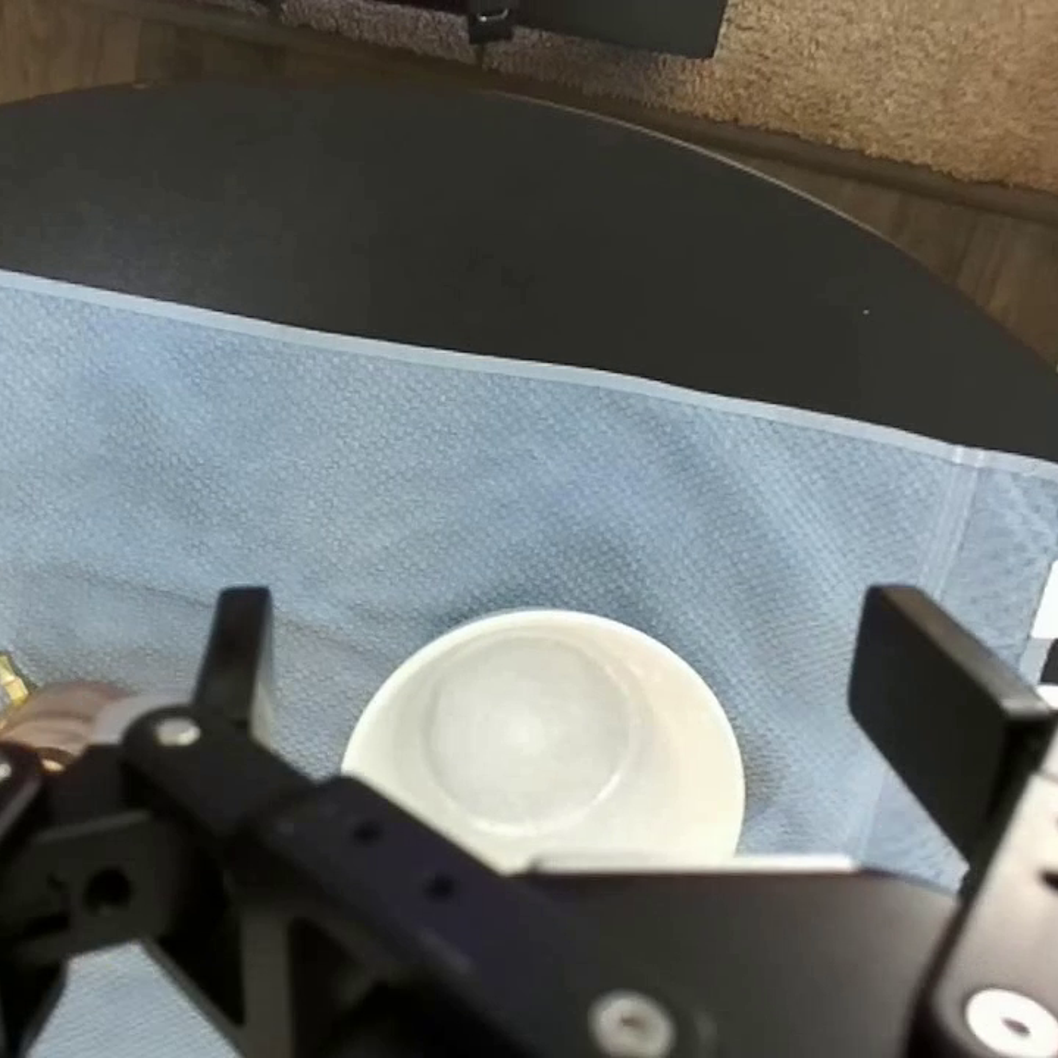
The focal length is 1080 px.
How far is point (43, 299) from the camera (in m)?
0.461
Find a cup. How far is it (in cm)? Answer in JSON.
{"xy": [69, 709], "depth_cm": 48.0}
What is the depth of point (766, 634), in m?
0.480
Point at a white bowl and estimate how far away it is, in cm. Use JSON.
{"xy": [534, 735], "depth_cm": 48.2}
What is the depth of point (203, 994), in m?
0.109
